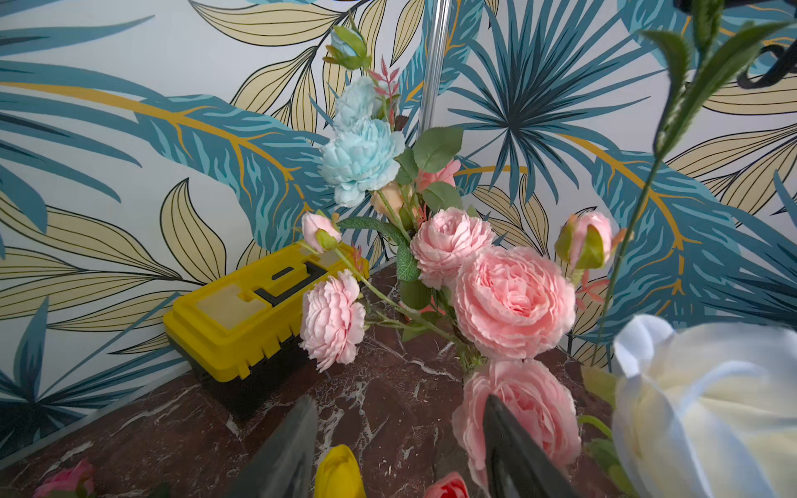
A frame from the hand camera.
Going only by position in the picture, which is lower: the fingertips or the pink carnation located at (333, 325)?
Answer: The fingertips are lower in the picture.
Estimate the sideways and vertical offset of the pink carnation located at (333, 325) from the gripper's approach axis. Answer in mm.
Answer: In the gripper frame, pointing the fingers straight at the pink carnation located at (333, 325) calls for a shift of 48 mm left and 55 mm down.
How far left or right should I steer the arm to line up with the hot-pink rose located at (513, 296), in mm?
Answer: Something like 67 mm right.
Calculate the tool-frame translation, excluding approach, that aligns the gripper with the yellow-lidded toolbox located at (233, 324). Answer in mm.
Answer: The gripper should go 255 mm left and 206 mm down.
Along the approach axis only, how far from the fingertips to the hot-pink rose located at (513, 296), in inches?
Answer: 2.8 in along the approach axis.
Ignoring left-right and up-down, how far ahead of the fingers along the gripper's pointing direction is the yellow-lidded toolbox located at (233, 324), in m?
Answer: Close to 0.274 m.
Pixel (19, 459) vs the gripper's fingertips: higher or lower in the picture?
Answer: In the picture, pixel (19, 459) appears lower than the gripper's fingertips.
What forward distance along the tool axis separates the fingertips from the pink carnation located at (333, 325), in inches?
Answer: Roughly 3.9 in ahead of the tips.
